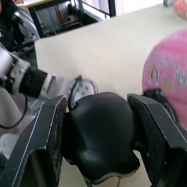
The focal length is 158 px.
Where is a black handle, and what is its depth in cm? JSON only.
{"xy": [100, 139], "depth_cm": 7.0}
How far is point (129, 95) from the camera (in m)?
0.094
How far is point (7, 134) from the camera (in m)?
0.467
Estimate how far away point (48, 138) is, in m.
0.061
